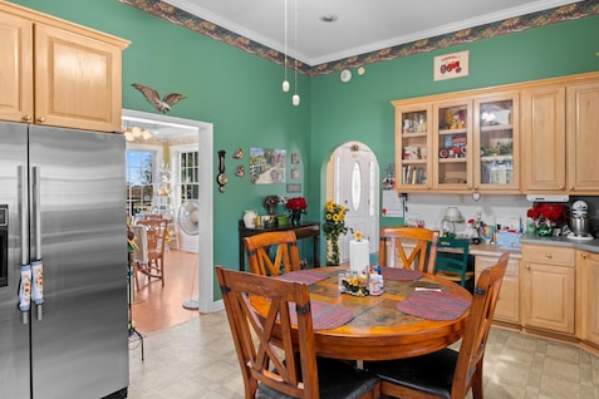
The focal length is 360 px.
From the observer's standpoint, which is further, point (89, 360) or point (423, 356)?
point (89, 360)

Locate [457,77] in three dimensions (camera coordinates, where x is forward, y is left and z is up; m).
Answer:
(4.00, -1.83, 1.41)

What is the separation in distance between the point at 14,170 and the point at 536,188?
3970 millimetres

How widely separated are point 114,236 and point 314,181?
130 inches

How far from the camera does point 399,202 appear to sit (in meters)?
4.51

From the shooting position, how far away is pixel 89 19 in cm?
306

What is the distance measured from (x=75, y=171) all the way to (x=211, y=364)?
1729 mm

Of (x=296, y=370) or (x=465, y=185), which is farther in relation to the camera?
(x=465, y=185)

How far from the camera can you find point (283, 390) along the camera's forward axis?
5.08 feet

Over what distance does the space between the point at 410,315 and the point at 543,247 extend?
2101 millimetres

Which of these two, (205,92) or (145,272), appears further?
(145,272)

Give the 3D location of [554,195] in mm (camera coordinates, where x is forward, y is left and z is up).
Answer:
(3358, -2498, 44)

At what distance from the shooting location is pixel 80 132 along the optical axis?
2241 mm

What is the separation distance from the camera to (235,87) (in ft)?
14.1

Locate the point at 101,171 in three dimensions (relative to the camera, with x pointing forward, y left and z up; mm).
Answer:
(2328, 1207, 177)

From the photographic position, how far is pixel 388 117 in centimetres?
460

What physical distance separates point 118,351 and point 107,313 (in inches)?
10.8

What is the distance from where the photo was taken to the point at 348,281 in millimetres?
2087

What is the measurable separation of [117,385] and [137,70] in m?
2.56

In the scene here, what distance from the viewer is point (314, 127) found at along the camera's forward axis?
5.34m

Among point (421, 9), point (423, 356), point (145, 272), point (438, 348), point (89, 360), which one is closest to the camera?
point (438, 348)

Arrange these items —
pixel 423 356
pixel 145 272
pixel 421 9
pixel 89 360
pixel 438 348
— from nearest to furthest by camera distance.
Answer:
1. pixel 438 348
2. pixel 423 356
3. pixel 89 360
4. pixel 421 9
5. pixel 145 272

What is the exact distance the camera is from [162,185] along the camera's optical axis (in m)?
8.34
